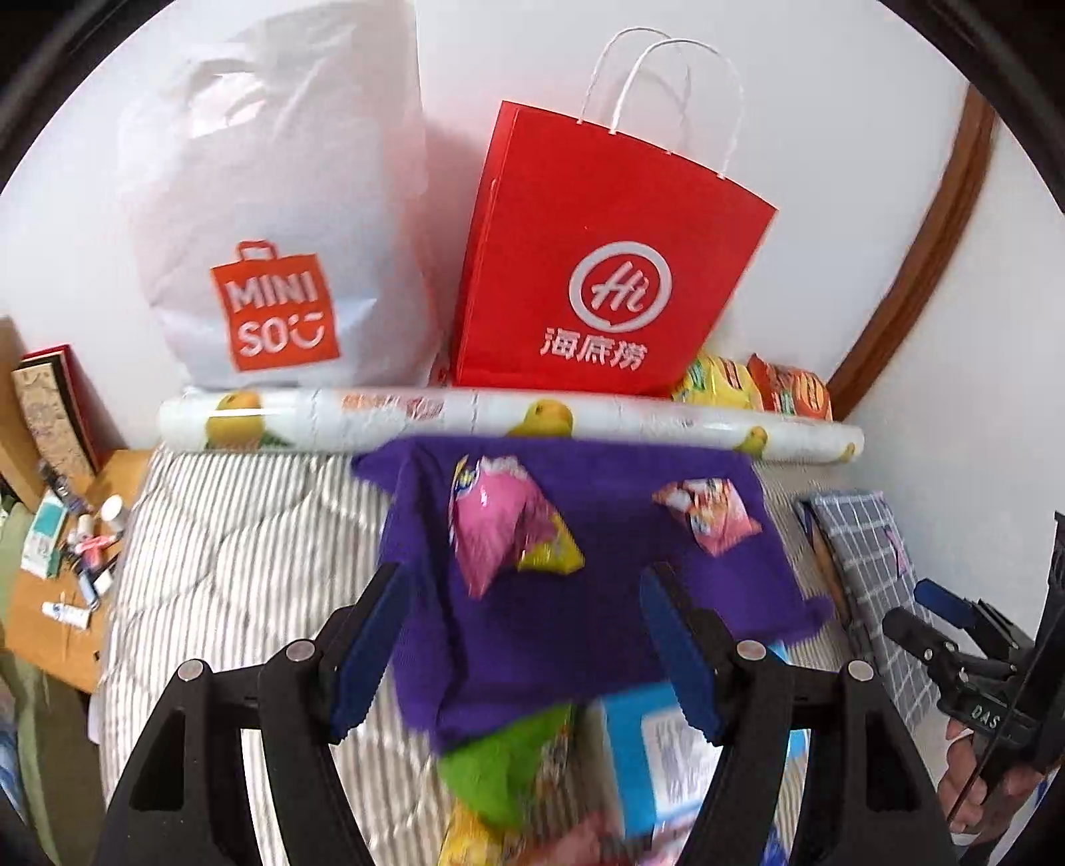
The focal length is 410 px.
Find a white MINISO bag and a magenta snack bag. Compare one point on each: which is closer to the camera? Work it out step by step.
White MINISO bag: at (271, 176), depth ≈ 15.0 cm
Magenta snack bag: at (500, 512), depth ≈ 25.2 cm
Compare the depths: 15.0 < 25.2
Answer: white MINISO bag
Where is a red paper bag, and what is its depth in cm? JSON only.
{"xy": [608, 250], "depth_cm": 26.7}
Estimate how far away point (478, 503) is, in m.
0.26
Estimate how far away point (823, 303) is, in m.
0.48
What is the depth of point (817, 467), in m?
0.50
